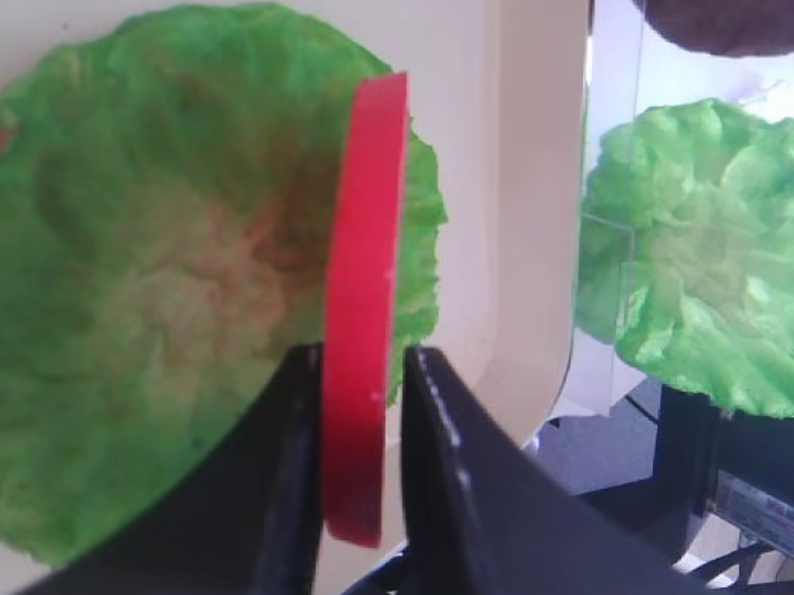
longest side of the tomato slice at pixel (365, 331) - 65 mm
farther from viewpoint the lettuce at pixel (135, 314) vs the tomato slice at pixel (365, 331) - the lettuce
